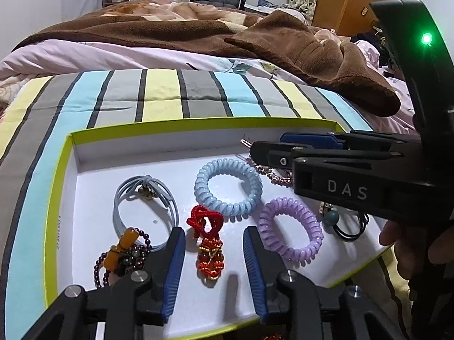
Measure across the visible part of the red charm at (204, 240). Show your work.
Real span ≈ 4.3 cm
Endpoints: (204, 207), (205, 276)
Span in the image = √((205 - 204)² + (276 - 207)²) = 69 px
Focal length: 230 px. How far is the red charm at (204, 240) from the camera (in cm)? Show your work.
Depth = focal length × real span / span in the image = 230 × 4.3 / 69 = 14.3 cm
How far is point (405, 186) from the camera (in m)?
0.064
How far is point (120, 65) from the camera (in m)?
0.412
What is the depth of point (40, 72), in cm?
37.0
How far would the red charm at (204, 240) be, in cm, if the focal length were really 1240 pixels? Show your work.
Depth = focal length × real span / span in the image = 1240 × 4.3 / 69 = 77.3 cm
